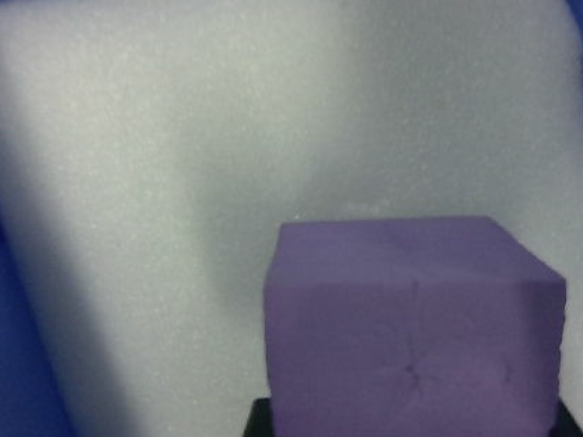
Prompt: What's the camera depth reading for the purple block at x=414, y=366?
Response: 12.6 centimetres

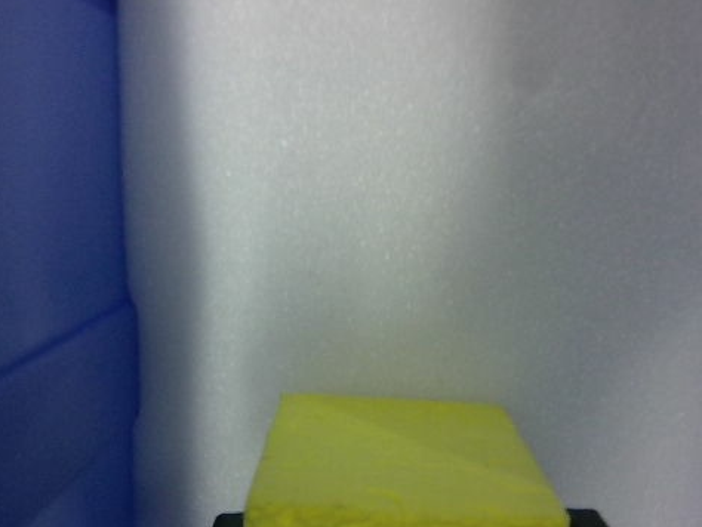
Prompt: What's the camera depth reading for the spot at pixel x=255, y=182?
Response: 17.8 centimetres

